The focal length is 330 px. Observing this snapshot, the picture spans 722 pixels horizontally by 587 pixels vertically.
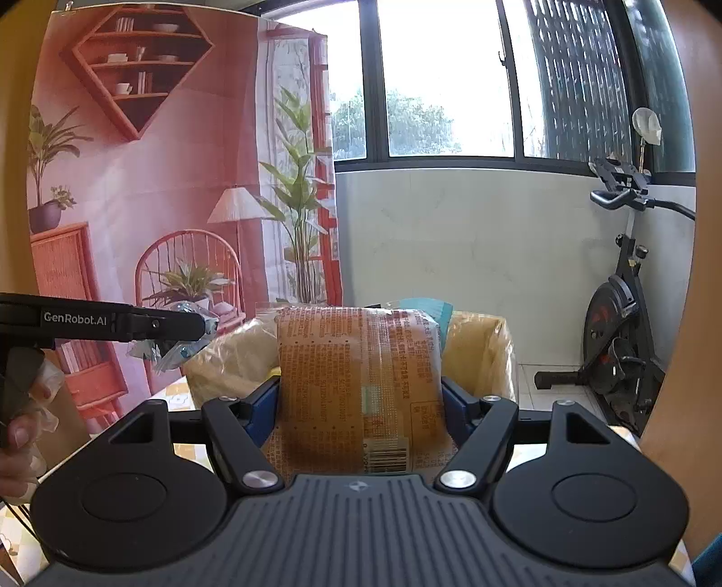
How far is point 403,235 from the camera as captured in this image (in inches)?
63.44

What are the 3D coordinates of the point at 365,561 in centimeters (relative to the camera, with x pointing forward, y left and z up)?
(3.7, -0.1, -3.7)

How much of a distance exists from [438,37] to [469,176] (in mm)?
837

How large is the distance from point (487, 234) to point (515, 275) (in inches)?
9.61

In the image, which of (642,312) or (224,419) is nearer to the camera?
(224,419)

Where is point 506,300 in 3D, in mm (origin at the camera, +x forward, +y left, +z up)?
(1552, -725, -17)

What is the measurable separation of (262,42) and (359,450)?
1.451m

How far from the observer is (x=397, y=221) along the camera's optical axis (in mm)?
1599

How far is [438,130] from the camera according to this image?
1548 mm

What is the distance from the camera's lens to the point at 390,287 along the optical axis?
1.704m

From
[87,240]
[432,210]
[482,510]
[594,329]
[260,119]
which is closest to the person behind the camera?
[482,510]

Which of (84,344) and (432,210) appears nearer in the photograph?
(84,344)

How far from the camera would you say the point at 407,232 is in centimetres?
160.2

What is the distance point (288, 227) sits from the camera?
4.262 ft

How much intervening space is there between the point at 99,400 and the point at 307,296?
935 mm

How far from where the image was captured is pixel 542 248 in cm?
142.6

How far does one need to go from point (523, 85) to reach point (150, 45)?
1683mm

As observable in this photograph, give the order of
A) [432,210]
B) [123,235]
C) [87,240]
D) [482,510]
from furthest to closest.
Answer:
[432,210], [123,235], [87,240], [482,510]

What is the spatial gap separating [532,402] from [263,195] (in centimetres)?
141.9

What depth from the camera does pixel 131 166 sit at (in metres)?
0.813

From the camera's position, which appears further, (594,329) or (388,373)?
(594,329)

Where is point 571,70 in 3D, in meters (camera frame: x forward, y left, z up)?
(1.218, -1.127, 1.204)

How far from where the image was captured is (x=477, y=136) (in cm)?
150.0
